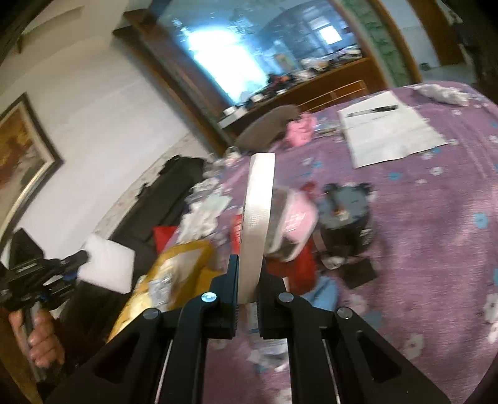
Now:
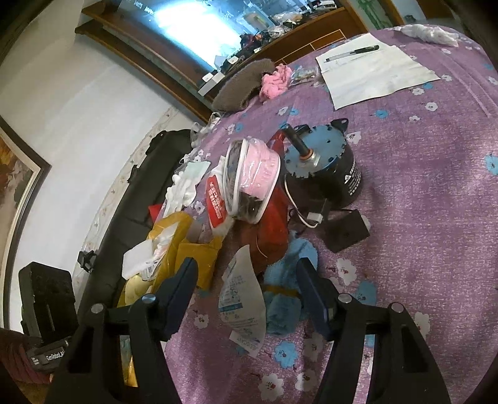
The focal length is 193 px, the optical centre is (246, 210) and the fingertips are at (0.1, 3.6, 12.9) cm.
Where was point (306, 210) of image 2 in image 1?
[330, 254]
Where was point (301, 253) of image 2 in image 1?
[325, 288]
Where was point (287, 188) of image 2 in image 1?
[314, 234]
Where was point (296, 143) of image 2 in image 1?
[330, 200]
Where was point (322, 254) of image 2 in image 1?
[340, 289]
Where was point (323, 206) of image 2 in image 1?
[344, 252]
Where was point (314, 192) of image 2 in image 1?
[338, 240]
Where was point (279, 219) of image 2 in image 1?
[309, 260]
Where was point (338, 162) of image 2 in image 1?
[360, 219]
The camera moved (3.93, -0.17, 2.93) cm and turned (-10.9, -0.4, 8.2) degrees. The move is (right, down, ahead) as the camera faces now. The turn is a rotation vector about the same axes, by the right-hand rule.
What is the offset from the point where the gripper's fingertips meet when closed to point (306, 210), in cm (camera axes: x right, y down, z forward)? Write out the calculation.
Match in image 1: (330, 254)
Lens distortion: too large to triangulate
Estimated depth ≈ 15.7 cm
Right of the camera ≈ 5.0 cm
Down from the camera ≈ 0.1 cm
From the fingertips = (right, down, depth) - fingertips = (5.0, 0.1, 15.7) - (0.1, 3.6, 12.9) = (4.9, -3.5, 2.8) cm
Between the fingers? no
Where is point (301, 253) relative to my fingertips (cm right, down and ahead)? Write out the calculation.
Match in image 1: (325, 288)
Lens distortion: too large to triangulate
Estimated depth ≈ 13.1 cm
Right of the camera ≈ 3.9 cm
Down from the camera ≈ 3.1 cm
From the fingertips = (right, down, depth) - fingertips = (3.9, 3.1, 13.1) - (0.1, 3.6, 12.9) = (3.8, -0.5, 0.2) cm
Between the fingers? maybe
